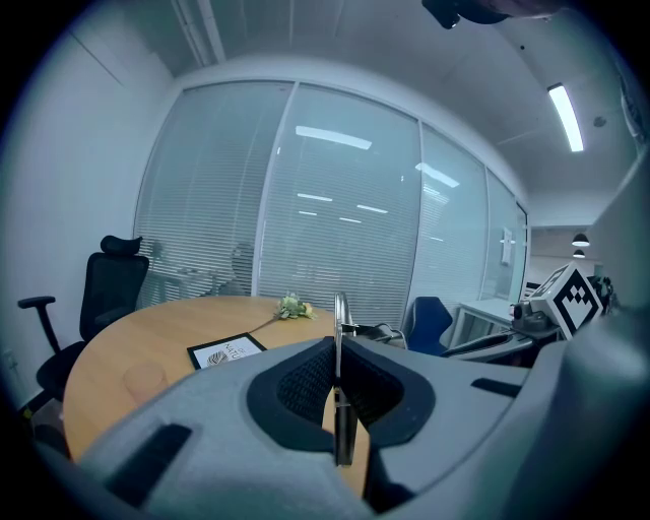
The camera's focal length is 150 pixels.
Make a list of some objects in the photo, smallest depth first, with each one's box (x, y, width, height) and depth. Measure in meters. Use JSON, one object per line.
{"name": "black framed sign", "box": [188, 333, 78, 37], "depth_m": 0.392}
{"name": "blue chair", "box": [407, 297, 46, 58], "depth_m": 1.014}

